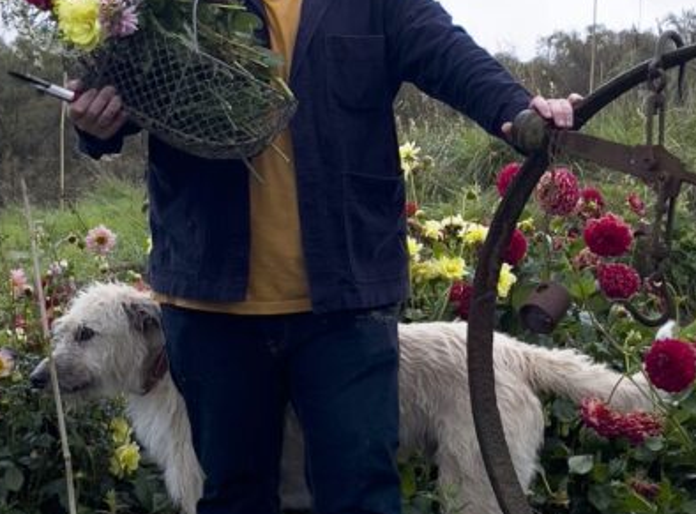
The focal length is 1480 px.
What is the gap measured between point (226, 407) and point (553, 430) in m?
1.47

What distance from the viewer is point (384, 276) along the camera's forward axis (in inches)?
166

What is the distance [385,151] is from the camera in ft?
14.1

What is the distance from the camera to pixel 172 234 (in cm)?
426

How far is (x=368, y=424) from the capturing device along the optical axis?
423 cm

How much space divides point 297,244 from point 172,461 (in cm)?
100

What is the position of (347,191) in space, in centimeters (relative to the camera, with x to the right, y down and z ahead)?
(0, -18, 417)

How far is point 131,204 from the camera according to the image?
1114cm

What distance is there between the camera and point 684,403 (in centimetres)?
485

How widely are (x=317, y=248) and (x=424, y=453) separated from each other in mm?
1078

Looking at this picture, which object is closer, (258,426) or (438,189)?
(258,426)

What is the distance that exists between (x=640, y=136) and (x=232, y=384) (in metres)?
5.52

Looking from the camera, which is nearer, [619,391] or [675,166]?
[675,166]

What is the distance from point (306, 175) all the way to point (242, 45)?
43 centimetres

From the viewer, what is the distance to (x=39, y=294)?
3.53 meters

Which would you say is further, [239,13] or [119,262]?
[119,262]

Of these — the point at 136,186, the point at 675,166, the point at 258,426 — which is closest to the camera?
the point at 675,166

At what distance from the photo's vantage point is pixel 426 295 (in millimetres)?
5830

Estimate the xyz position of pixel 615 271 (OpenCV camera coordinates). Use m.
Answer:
(0.84, 0.04, 4.66)

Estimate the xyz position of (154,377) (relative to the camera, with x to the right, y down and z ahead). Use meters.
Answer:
(-0.63, 0.39, 4.87)

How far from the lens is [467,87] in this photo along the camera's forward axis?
13.5ft

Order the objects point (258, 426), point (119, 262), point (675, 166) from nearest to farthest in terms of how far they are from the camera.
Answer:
point (675, 166)
point (258, 426)
point (119, 262)

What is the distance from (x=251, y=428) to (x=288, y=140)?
0.85m
